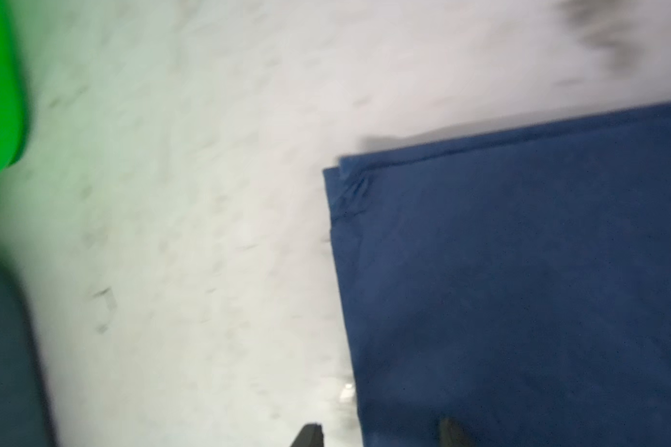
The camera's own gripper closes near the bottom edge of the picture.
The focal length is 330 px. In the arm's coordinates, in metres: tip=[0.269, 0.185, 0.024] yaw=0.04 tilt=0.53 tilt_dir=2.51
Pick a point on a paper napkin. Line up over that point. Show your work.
Paper napkin: at (597, 323)
Going straight down, the gripper lands at: (382, 425)
Error right in the picture ≈ 0.054 m
Error up in the picture ≈ 0.037 m
Picture right, in the arm's axes = (cos(yaw), sin(yaw)) = (cos(0.04), sin(0.04)) = (0.999, 0.040)
Picture up, in the arm's axes = (-sin(yaw), cos(yaw)) = (-0.040, 0.999)
Move = error right × picture right + error up × picture up = 0.054 × (0.999, 0.040) + 0.037 × (-0.040, 0.999) = (0.052, 0.039) m
New position = tip + move = (0.269, 0.185) + (0.052, 0.039) = (0.321, 0.224) m
Length of the move = √(0.052² + 0.039²) = 0.065 m
Lined up already (within 0.02 m)? 0.065 ≥ 0.02, so no
